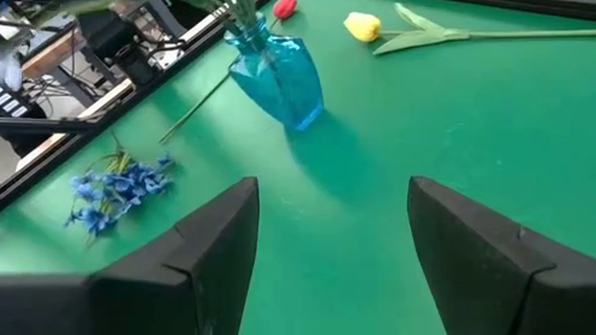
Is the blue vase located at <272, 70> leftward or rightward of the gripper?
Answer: left
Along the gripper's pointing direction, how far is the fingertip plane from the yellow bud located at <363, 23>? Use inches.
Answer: 15.7 in
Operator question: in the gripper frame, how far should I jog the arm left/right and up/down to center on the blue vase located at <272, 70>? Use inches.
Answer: left 1.5 in, then down 1.1 in
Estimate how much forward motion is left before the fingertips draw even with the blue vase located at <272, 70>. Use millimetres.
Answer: 287 mm
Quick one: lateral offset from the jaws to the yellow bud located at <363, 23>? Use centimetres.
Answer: right 6.7 cm
